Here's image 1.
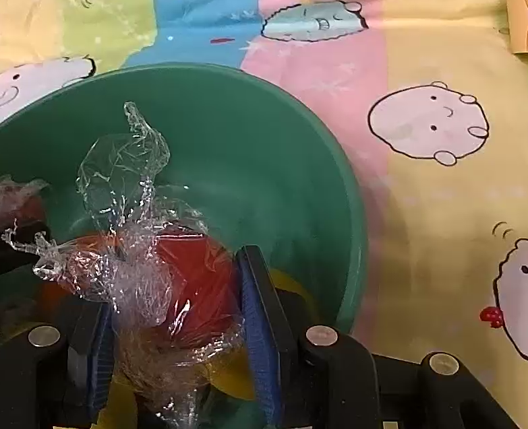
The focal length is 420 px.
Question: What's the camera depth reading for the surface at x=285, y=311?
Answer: The surface at x=285, y=311 sits about 9.6 centimeters away.

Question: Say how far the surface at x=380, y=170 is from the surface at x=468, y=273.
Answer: The distance is about 8.1 centimeters.

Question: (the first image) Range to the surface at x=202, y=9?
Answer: Approximately 39.1 centimeters.

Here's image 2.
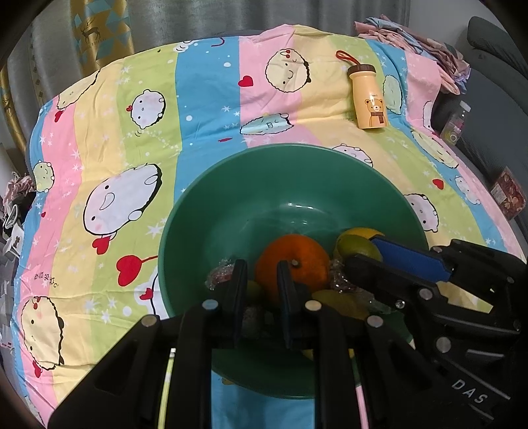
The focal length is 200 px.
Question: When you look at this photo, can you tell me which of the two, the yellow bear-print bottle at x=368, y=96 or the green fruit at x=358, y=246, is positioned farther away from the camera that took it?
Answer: It would be the yellow bear-print bottle.

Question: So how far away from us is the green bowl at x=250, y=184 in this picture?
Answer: I'd estimate 20.0 centimeters.

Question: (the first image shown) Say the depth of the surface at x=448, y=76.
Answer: Somewhere near 28.2 centimeters.

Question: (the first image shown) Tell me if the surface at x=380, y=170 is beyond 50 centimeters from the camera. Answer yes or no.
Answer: no

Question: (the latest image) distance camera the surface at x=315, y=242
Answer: The depth is 16.2 centimeters.

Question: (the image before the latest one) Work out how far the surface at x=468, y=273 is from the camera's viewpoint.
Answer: 18.7 centimeters from the camera.

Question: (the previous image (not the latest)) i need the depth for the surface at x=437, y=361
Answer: About 7.9 centimeters.

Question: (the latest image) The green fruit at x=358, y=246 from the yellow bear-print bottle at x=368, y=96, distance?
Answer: roughly 36.0 centimeters

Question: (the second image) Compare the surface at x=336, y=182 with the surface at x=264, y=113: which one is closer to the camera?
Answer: Pretty sure it's the surface at x=336, y=182.

